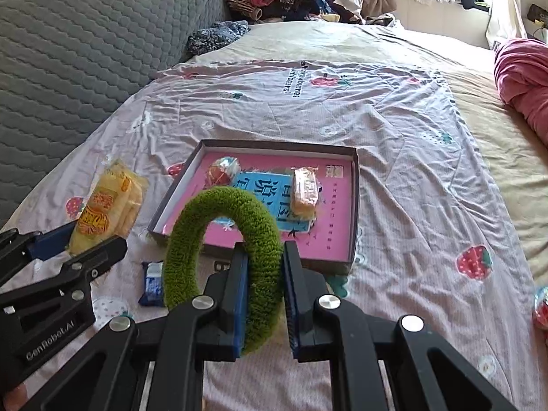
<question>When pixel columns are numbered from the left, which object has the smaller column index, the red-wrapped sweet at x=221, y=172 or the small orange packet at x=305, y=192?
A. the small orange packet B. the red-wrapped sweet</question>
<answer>B.</answer>
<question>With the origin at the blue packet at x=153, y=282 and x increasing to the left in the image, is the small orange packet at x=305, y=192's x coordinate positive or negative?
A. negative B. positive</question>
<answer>A.</answer>
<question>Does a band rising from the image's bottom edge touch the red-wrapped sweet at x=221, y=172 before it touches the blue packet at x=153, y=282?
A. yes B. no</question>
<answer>B.</answer>
